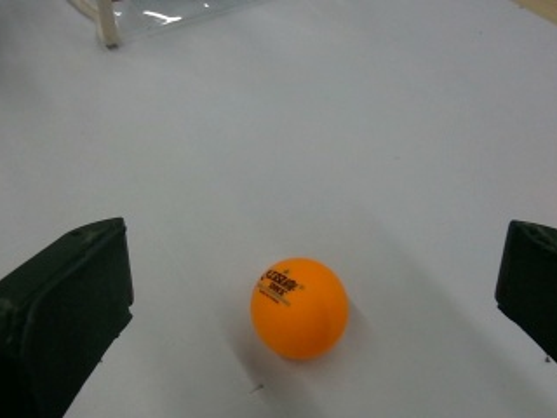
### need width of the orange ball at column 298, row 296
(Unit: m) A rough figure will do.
That'd be about 0.04 m.

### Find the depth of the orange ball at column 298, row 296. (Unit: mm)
The orange ball at column 298, row 296 sits about 137 mm away.

